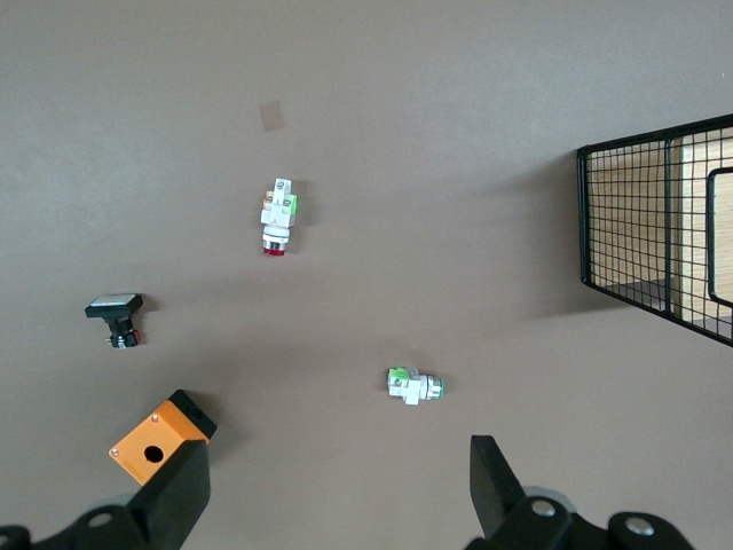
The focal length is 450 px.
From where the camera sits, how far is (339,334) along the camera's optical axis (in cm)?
53.6

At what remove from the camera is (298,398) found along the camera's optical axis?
0.55 metres

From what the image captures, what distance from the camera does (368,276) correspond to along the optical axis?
522 millimetres

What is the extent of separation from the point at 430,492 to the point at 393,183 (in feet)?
1.31

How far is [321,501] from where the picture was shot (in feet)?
1.92

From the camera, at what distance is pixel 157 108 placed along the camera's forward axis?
48.2 cm

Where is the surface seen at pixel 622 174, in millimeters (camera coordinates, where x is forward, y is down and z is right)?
(429, -103, 246)

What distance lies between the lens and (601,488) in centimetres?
58.3

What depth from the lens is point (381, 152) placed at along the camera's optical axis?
1.619 ft

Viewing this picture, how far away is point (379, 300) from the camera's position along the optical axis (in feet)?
1.73

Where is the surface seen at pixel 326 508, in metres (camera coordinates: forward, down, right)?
(0.586, 0.303, -0.057)

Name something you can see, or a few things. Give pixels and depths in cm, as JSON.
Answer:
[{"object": "white cap", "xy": [113, 301], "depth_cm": 50.1}, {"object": "green cap", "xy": [414, 384], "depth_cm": 51.5}]

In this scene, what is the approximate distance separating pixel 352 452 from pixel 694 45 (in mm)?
609

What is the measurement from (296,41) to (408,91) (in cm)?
13.0

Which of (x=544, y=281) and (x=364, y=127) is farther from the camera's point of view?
(x=544, y=281)

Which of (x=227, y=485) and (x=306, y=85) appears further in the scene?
(x=227, y=485)

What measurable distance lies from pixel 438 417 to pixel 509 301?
17.1 centimetres
